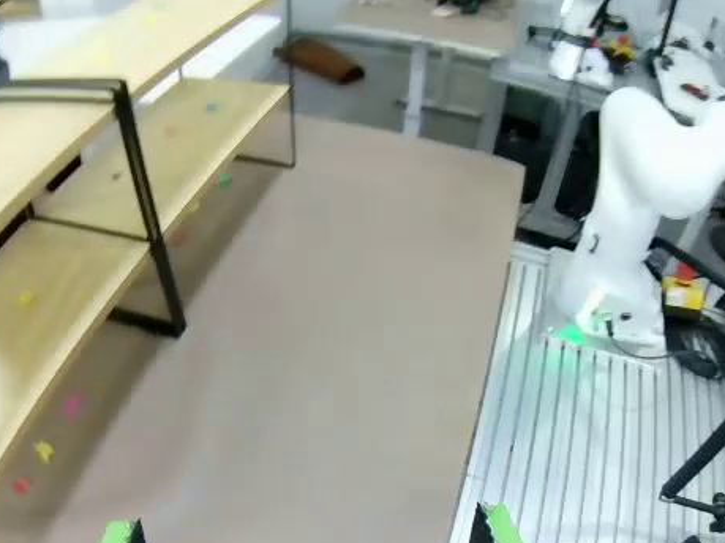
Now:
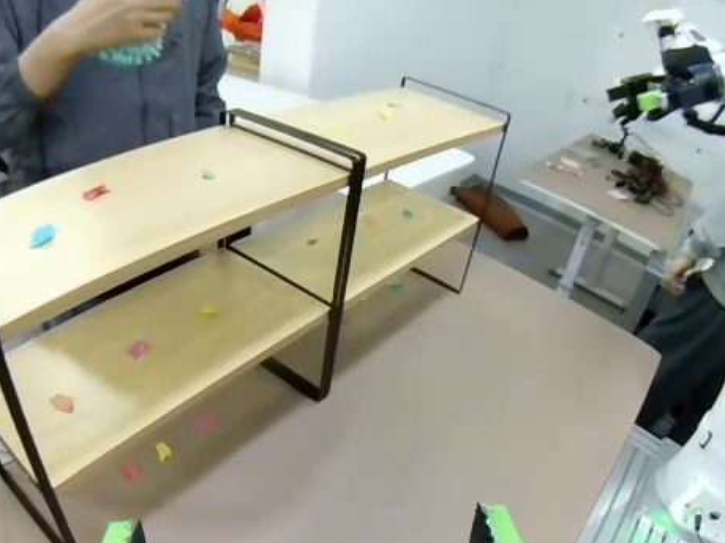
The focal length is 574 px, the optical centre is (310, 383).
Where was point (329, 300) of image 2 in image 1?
[146, 237]
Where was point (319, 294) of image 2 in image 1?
[136, 233]
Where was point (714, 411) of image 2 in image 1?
[595, 213]
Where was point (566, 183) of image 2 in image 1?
[385, 15]
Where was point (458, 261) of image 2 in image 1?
[283, 133]
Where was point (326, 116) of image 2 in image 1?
[86, 45]
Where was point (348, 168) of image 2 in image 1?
[111, 100]
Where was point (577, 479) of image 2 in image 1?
[468, 326]
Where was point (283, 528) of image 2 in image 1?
[184, 483]
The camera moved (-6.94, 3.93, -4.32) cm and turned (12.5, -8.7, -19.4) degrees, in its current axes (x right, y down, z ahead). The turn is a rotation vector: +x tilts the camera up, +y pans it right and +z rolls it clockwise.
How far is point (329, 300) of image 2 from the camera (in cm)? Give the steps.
Match in image 1: (146, 237)
Lens distortion: too large to triangulate
Depth: about 71.5 cm
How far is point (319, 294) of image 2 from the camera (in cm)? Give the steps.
Match in image 1: (136, 233)
Lens distortion: too large to triangulate
Depth: about 72.0 cm
